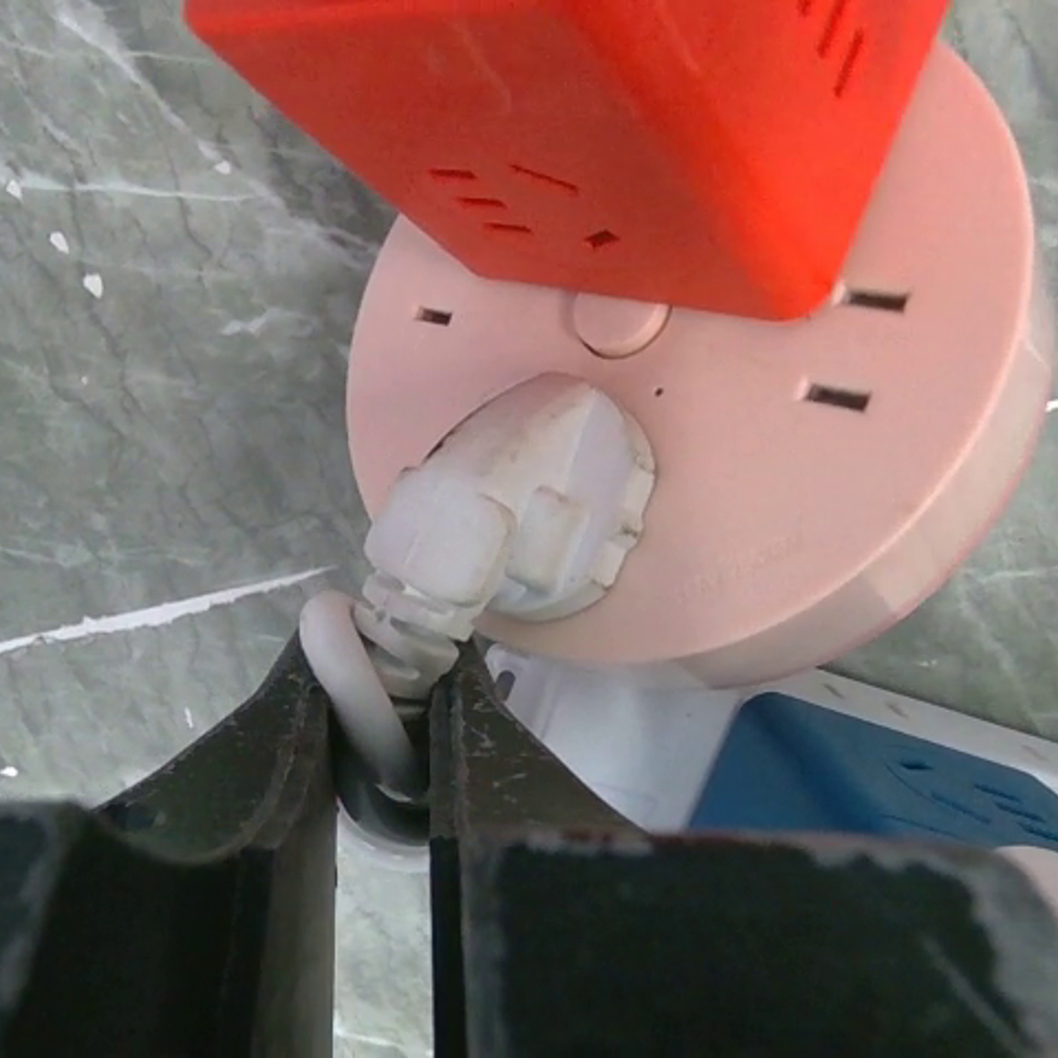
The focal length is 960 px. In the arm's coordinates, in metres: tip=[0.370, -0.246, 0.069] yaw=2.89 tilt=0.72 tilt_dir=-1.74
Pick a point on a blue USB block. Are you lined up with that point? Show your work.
Blue USB block: at (816, 770)
Spot straight below the gripper: (401, 646)
Gap right in the image ≈ 0.064 m
Gap up in the image ≈ -0.016 m
Image right, in the arm's axes = (cos(yaw), sin(yaw)) = (cos(2.89), sin(2.89)) = (-0.969, 0.249)
Image up, in the arm's axes = (-sin(yaw), cos(yaw)) = (-0.249, -0.969)
Move = gap right × image right + gap up × image up = 0.064 × (-0.969, 0.249) + (-0.016) × (-0.249, -0.969) = (-0.058, 0.031) m
Target = tip + move = (0.370, -0.246) + (-0.058, 0.031) = (0.312, -0.215) m
Length of the move = √((-0.058)² + 0.031²) = 0.066 m
Lined up (within 0.02 m)? 0.066 ≥ 0.02, so no
